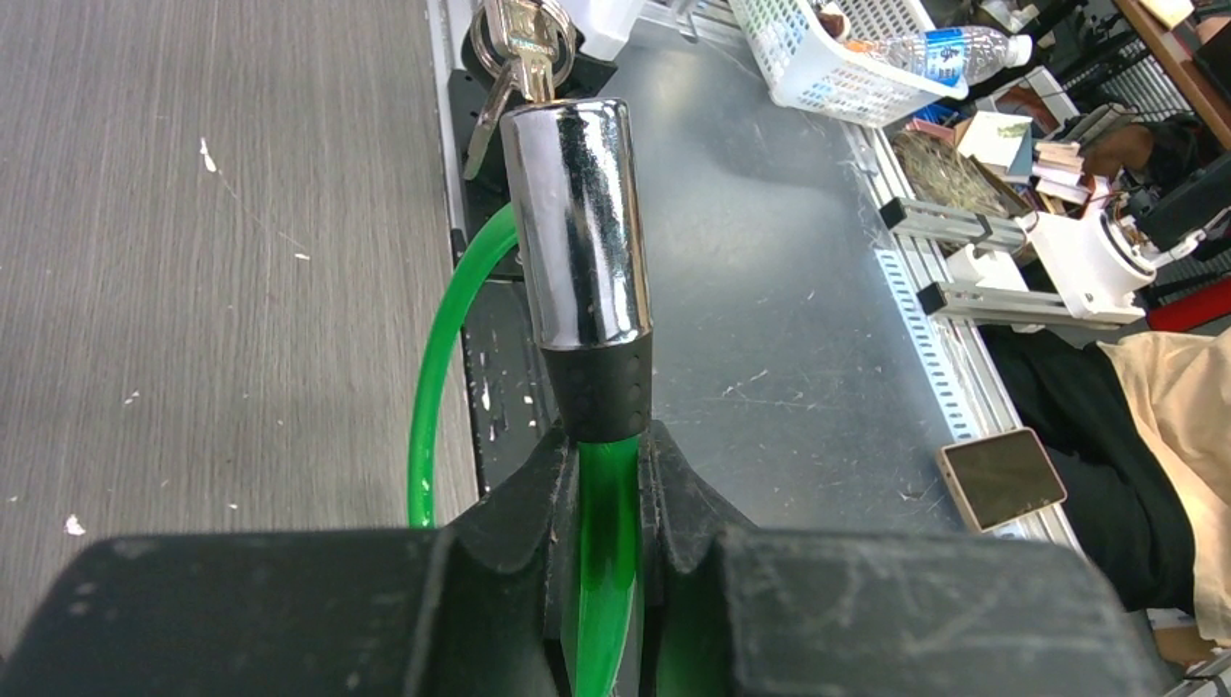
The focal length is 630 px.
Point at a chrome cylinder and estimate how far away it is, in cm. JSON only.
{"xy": [566, 137], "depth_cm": 9.5}
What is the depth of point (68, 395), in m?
0.309
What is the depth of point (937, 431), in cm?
59.8
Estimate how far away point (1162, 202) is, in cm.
75.0
